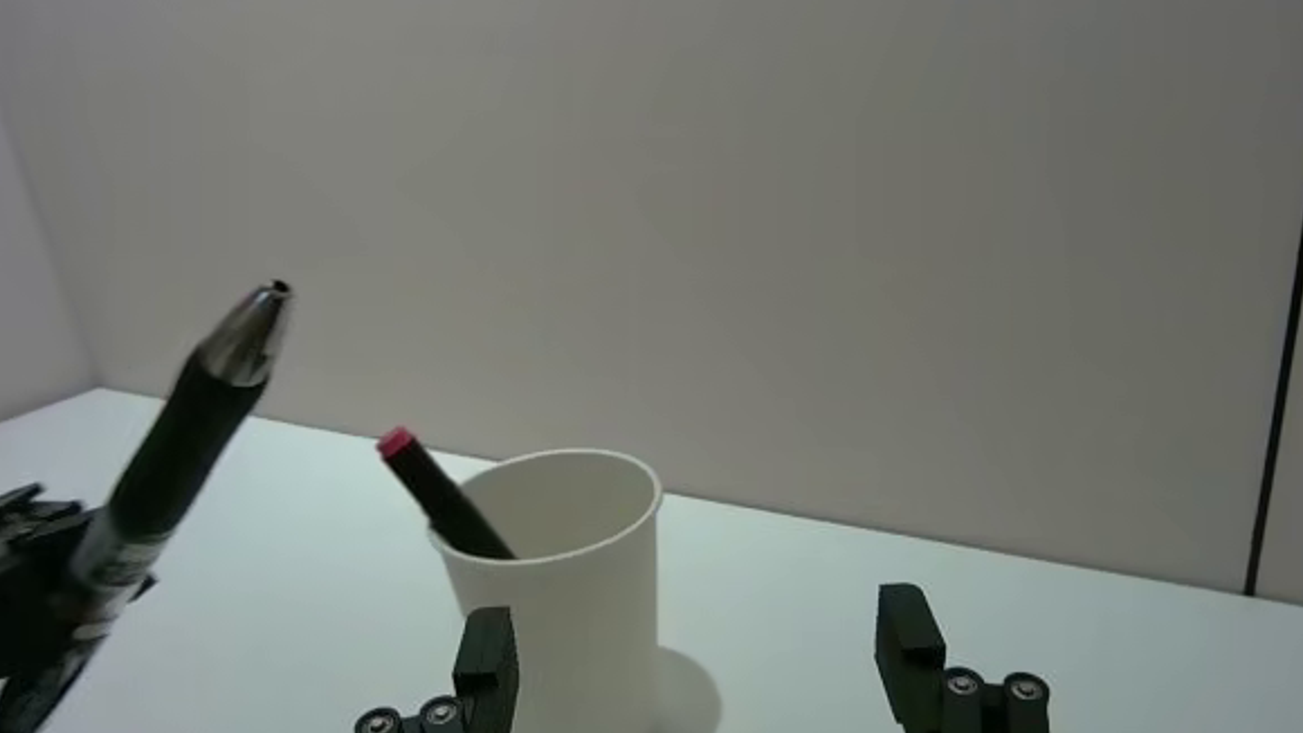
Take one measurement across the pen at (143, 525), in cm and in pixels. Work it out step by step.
Real size: about 1.0 cm
Edge pixels: (109, 504), (166, 540)
Size in the image = sqrt((166 - 109)^2 + (540 - 504)^2) = 67 px
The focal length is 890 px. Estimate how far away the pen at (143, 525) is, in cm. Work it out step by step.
Distance from the camera = focal length * real size / size in the image = 890 * 1.0 / 67 = 13.3 cm
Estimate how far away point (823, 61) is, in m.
0.432
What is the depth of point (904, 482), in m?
0.494
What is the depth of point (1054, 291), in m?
0.419
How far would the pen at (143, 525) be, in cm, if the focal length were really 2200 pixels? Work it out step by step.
Distance from the camera = focal length * real size / size in the image = 2200 * 1.0 / 67 = 32.8 cm
